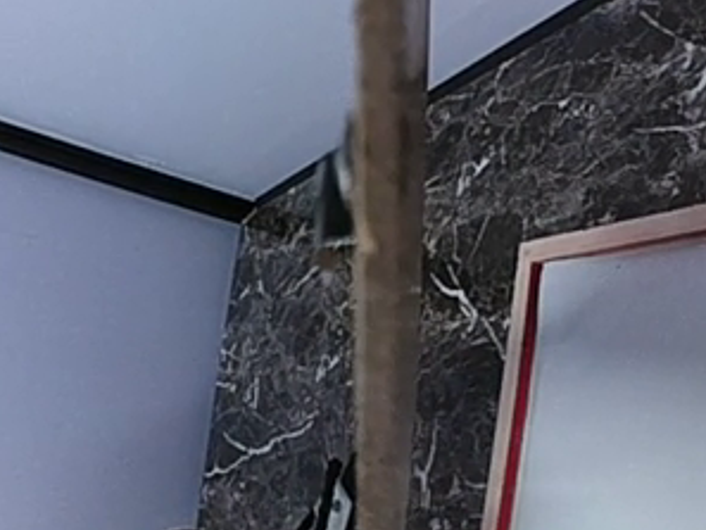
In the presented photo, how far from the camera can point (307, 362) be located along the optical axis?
836mm

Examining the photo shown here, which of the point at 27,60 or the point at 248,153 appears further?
the point at 248,153

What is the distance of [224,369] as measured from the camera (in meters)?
1.036

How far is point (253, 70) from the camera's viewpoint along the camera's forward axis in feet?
2.602

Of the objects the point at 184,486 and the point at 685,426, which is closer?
the point at 685,426

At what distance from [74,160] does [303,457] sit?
0.515 m

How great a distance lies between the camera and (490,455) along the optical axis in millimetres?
552

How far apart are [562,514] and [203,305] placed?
2.327ft

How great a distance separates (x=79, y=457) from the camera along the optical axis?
3.186ft

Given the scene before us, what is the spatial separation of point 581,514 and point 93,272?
0.755 m

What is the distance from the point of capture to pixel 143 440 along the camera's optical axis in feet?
3.332

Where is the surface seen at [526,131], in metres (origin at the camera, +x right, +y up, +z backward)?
(0.133, 0.101, -0.608)

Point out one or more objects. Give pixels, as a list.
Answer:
- board [393,86]

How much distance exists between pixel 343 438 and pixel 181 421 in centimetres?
38.4

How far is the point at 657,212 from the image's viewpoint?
0.472 m

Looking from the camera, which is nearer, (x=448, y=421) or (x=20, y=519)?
(x=448, y=421)

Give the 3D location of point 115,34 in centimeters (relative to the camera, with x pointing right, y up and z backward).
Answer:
(-23.5, 22.3, -75.6)

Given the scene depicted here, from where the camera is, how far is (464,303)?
24.58 inches
